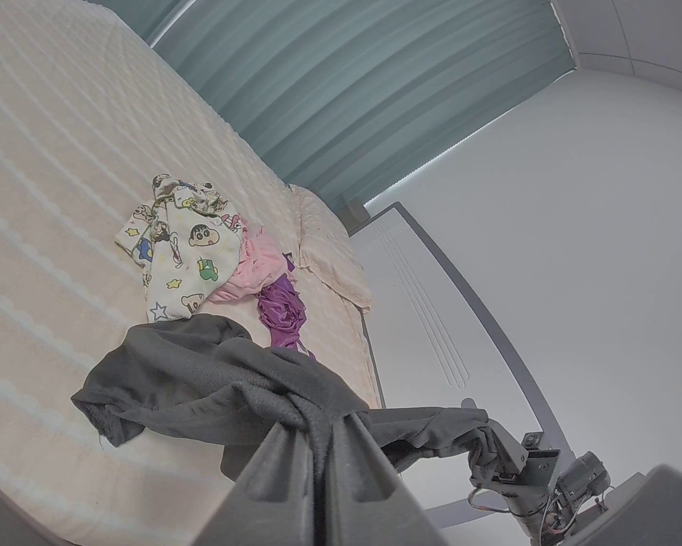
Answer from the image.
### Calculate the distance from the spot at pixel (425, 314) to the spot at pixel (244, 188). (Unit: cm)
78.8

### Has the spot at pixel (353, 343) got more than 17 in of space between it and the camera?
yes

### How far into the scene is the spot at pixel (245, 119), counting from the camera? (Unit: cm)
133.5

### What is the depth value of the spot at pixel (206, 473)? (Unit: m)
0.232

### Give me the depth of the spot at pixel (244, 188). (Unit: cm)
80.0

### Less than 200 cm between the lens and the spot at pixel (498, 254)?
yes

